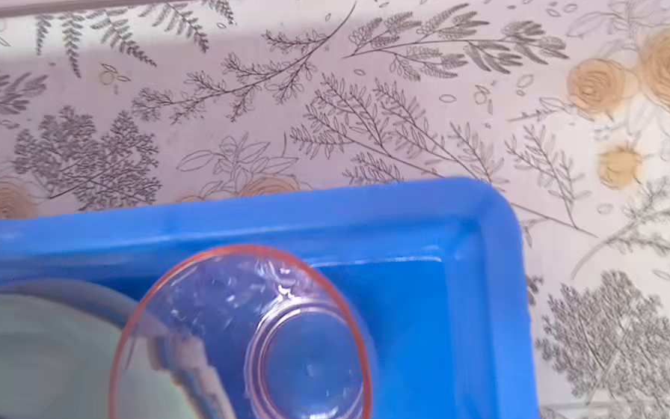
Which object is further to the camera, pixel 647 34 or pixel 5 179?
pixel 5 179

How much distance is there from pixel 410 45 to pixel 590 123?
0.320ft

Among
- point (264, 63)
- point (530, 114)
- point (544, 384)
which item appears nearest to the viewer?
point (544, 384)

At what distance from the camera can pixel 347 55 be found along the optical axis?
0.269 m

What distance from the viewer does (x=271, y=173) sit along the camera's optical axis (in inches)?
10.39

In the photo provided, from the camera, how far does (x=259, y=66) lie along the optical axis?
27.5cm

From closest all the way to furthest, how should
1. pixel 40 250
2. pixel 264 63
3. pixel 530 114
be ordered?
pixel 40 250 → pixel 530 114 → pixel 264 63

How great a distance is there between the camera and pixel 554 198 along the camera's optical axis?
0.241m

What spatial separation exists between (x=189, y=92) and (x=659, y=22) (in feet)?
0.801

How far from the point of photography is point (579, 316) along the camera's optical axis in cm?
23.1

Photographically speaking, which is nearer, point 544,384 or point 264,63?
point 544,384

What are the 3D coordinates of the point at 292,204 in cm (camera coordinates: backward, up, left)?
(-15.8, 0.1, 1.3)

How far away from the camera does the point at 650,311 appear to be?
0.744 ft

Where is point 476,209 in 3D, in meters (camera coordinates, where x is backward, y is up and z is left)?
(-0.150, 0.000, -0.043)

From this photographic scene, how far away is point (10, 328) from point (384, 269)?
0.165m

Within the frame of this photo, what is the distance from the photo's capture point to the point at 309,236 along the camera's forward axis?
162mm

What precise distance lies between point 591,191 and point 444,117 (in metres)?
0.080

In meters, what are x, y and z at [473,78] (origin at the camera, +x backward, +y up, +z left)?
(-0.257, 0.062, -0.072)

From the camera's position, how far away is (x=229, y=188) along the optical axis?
10.47 inches

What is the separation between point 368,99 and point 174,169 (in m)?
0.107

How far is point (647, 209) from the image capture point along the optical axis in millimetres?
234

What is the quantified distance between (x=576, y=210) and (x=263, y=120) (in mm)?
163
